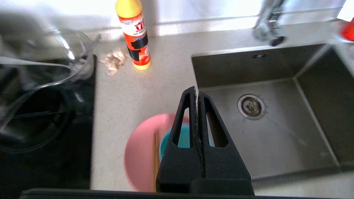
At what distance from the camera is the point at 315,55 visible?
68.5cm

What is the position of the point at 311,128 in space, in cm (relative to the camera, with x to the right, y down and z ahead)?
(52.3, 10.7, 70.4)

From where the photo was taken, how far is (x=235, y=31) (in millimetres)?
633

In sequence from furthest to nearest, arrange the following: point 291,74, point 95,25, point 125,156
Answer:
point 291,74
point 95,25
point 125,156

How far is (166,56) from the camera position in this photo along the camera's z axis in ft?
1.87

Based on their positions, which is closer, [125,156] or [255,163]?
[125,156]

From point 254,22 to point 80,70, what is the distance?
1.909ft

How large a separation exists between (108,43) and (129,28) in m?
0.24

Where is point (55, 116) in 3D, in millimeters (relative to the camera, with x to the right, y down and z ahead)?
(-323, 39, 467)

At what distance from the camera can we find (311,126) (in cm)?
70.8

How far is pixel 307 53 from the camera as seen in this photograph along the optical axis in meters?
0.68

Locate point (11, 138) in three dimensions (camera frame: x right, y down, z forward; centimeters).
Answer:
(-41.2, 9.1, 43.8)

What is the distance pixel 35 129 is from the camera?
451mm

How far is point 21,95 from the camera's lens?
399 mm

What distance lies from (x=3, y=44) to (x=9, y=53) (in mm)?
21

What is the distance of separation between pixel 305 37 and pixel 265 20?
0.20 meters

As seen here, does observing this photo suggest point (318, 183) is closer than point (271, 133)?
Yes

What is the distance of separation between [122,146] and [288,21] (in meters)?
0.69

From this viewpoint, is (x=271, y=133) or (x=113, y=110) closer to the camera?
(x=113, y=110)

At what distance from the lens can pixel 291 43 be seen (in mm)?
621

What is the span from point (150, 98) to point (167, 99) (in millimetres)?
47

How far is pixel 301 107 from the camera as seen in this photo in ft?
2.45

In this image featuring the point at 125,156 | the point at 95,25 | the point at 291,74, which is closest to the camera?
the point at 125,156
